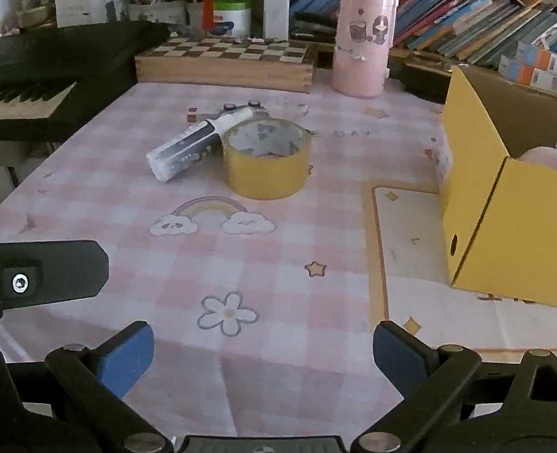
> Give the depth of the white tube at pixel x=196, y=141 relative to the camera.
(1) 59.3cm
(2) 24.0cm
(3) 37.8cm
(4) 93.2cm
3
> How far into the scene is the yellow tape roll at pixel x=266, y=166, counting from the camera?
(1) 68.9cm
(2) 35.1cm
2
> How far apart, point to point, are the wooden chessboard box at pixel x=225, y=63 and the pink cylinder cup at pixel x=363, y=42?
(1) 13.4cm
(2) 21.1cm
2
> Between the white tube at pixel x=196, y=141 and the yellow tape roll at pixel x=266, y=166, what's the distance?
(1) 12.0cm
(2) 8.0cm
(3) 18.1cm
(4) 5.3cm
2
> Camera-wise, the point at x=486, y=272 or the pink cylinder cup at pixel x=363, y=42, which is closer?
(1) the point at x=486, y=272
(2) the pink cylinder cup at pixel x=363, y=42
1
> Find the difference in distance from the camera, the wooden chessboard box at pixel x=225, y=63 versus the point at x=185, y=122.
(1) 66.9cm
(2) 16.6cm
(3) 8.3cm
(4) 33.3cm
3
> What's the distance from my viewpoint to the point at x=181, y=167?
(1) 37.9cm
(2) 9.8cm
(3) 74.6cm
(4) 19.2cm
1
